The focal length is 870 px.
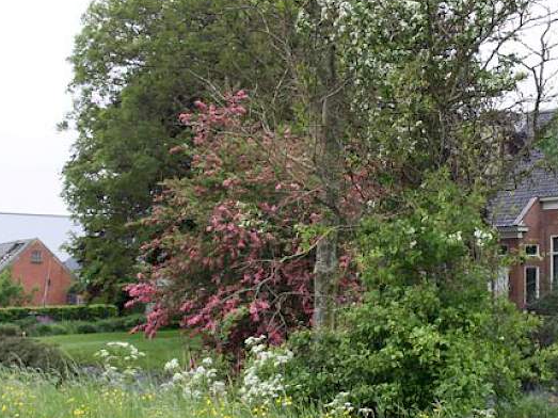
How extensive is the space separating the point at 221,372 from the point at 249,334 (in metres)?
4.45

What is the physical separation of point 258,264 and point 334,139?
4.98m

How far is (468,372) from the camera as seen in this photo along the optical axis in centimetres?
807

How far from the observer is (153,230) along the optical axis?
81.8 ft

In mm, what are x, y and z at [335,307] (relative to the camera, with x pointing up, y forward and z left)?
(-1211, 10659, -695)

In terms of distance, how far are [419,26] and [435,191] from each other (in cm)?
201

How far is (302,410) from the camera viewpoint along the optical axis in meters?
8.23

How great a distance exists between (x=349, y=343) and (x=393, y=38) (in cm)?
365

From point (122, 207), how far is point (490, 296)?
22.0 m

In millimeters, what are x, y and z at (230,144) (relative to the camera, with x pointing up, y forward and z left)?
(1182, 16118, 873)

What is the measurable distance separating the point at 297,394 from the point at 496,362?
1997mm

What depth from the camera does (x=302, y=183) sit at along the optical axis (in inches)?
456

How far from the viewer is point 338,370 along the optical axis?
28.8 ft

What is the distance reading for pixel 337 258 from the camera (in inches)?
525

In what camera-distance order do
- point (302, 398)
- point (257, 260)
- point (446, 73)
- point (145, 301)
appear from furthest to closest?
1. point (145, 301)
2. point (257, 260)
3. point (446, 73)
4. point (302, 398)

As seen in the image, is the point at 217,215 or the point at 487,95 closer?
the point at 487,95

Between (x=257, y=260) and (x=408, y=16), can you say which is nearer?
(x=408, y=16)

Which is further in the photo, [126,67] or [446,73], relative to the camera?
[126,67]

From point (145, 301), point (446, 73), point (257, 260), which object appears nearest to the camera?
point (446, 73)

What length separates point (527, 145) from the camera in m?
10.6

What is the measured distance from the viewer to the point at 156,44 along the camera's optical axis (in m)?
27.4

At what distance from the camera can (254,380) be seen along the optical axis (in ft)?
28.4

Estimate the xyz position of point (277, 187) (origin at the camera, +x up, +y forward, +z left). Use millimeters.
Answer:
(337, 13516, 12)
